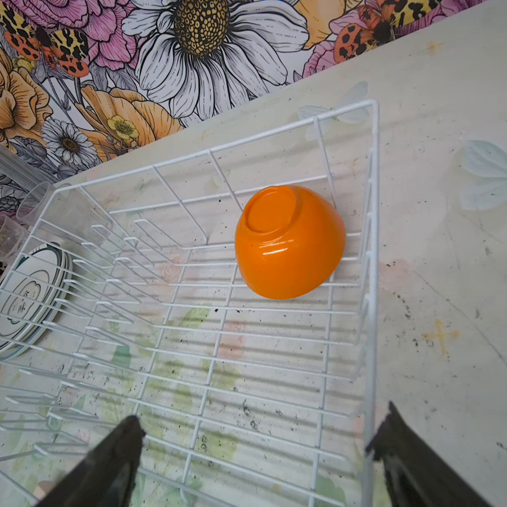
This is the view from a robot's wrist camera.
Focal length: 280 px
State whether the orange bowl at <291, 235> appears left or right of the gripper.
For the orange bowl at <291, 235>, it's right.
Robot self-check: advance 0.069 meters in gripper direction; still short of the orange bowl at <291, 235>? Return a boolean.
True
